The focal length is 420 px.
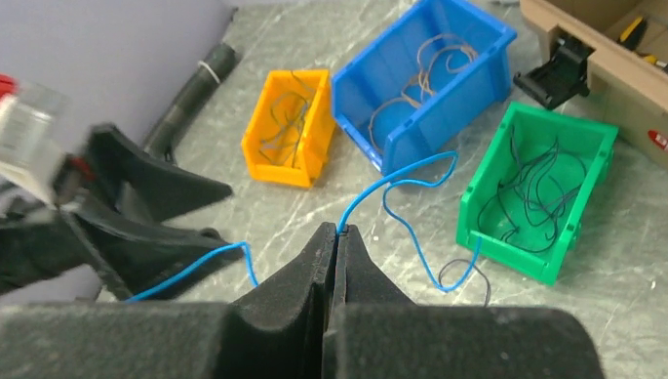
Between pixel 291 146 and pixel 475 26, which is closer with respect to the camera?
pixel 475 26

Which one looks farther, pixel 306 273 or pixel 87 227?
pixel 87 227

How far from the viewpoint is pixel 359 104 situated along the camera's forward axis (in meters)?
0.651

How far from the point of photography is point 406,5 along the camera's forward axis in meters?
0.746

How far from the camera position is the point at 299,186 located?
70.1cm

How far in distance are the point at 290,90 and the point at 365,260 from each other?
0.655 metres

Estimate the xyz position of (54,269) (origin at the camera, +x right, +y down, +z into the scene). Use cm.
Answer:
(-19.9, 5.6, 31.0)

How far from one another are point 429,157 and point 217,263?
359 mm

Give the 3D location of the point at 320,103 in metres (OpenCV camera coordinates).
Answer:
(-0.020, -0.133, 0.651)

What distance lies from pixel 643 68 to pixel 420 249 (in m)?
0.322

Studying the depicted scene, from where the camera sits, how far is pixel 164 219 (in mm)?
397

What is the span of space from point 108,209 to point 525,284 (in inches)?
17.37

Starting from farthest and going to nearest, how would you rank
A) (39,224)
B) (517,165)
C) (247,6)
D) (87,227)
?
(247,6) → (517,165) → (39,224) → (87,227)

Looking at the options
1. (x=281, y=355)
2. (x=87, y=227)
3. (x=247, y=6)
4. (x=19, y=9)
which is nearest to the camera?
(x=281, y=355)

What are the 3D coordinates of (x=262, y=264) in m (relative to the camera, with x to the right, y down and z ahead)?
(-0.111, 0.117, 0.677)

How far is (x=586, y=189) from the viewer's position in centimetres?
42.7

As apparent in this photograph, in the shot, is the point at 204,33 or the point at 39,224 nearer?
the point at 39,224

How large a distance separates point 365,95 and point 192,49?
508 mm

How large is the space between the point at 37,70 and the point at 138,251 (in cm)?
60.1

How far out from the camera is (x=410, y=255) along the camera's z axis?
1.874 feet

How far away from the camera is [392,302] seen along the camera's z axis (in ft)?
0.253

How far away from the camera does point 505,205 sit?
533 millimetres

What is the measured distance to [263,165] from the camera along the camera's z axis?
715 millimetres
